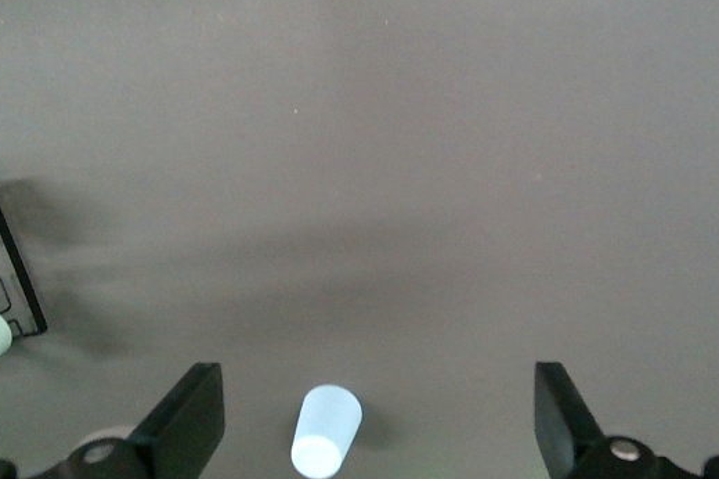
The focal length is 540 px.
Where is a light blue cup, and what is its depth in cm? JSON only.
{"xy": [324, 432], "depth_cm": 58.9}
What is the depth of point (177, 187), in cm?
61.2
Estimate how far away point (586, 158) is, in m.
0.566
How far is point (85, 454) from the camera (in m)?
0.106
